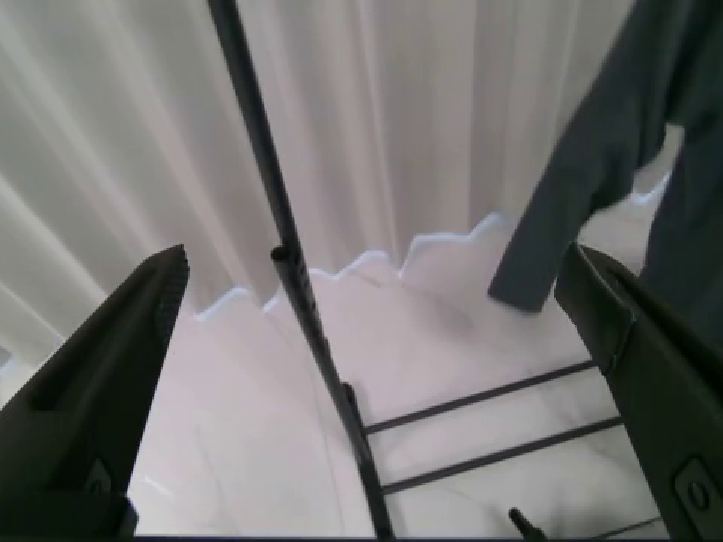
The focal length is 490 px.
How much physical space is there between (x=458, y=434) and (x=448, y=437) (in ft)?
0.086

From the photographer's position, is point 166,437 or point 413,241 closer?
point 166,437

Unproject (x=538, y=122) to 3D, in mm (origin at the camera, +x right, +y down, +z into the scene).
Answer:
(443, -373, 1252)

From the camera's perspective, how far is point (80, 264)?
1185mm

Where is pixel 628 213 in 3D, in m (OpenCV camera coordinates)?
(0.802, -0.174, 1.511)

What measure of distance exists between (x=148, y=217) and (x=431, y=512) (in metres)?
0.955

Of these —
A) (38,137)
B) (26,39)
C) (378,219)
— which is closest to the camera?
(26,39)

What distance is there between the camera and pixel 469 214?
1.463 meters

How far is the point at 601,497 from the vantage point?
3.472 ft

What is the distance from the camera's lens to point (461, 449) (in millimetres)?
1141

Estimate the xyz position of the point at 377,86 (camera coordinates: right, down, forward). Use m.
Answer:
(0.033, -0.404, 1.073)

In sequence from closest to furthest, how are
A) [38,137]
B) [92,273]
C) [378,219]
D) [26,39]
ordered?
1. [26,39]
2. [38,137]
3. [92,273]
4. [378,219]

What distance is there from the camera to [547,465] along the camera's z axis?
3.620ft

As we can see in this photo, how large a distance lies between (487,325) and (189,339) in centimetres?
85.7

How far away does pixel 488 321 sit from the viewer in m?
1.357

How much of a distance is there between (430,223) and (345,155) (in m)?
0.385

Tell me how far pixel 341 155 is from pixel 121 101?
0.519m

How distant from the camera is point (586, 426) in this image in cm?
115.1

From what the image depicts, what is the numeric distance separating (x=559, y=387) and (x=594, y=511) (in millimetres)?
280

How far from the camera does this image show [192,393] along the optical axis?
1.307 metres

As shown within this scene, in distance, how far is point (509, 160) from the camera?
53.75 inches

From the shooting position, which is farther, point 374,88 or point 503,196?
point 503,196

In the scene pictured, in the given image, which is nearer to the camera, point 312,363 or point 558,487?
point 558,487
